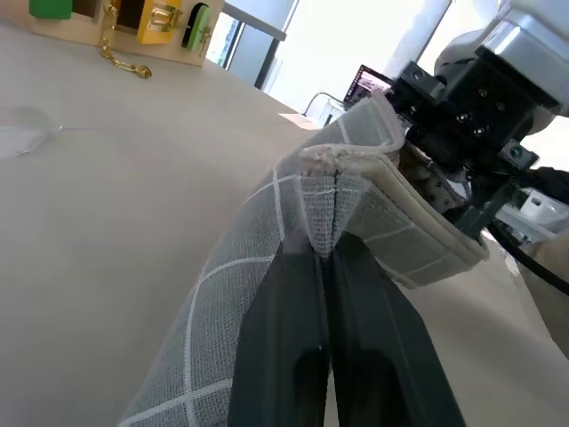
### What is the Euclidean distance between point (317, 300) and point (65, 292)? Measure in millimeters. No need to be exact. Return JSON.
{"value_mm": 114}

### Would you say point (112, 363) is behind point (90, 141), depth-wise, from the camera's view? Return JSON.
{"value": false}

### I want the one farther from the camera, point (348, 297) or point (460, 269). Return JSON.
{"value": "point (460, 269)"}

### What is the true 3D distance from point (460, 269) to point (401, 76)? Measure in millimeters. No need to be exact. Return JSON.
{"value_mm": 94}

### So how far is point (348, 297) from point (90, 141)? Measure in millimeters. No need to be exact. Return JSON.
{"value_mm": 235}

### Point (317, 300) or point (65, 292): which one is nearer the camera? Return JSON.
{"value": "point (317, 300)"}

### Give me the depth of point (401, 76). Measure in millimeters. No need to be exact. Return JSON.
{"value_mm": 167}

